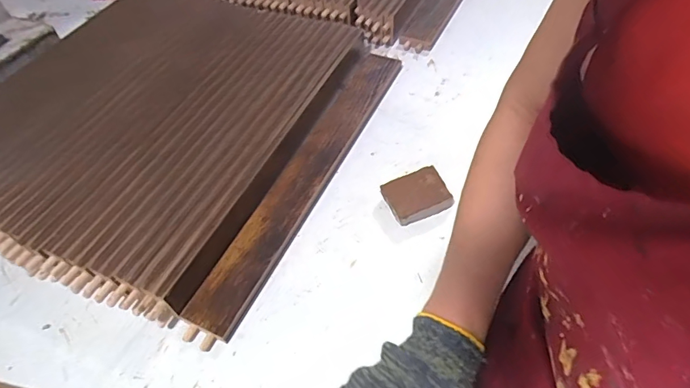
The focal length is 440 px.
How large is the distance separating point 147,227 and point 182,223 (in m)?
0.036

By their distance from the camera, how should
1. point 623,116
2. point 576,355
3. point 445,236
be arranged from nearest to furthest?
point 623,116 → point 576,355 → point 445,236

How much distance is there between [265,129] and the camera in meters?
0.532

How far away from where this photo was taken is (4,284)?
1.598ft

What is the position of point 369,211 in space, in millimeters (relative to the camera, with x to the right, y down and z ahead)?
(28, 20, 514)

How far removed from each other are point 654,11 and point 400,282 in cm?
33.3

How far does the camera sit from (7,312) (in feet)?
1.531

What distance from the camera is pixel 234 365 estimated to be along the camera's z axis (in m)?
0.417

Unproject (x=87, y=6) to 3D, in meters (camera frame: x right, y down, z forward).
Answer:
(-0.507, -0.369, 0.868)

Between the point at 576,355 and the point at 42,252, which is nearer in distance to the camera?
the point at 576,355

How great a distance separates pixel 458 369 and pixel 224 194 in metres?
0.294

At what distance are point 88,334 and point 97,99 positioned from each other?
11.99 inches

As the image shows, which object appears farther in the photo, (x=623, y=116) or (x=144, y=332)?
(x=144, y=332)

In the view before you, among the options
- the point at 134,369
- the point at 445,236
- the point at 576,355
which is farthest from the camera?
the point at 445,236

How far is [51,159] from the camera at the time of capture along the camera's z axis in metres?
0.522

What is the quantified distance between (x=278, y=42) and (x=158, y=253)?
1.159 ft

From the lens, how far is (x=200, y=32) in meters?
0.673

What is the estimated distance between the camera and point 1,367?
0.433 meters

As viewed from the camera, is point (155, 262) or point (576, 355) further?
point (155, 262)

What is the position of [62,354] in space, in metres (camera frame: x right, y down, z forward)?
(-0.279, 0.159, 0.437)

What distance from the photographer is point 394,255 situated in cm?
47.8

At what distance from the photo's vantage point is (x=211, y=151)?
515mm

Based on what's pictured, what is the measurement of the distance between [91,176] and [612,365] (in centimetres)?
52.0
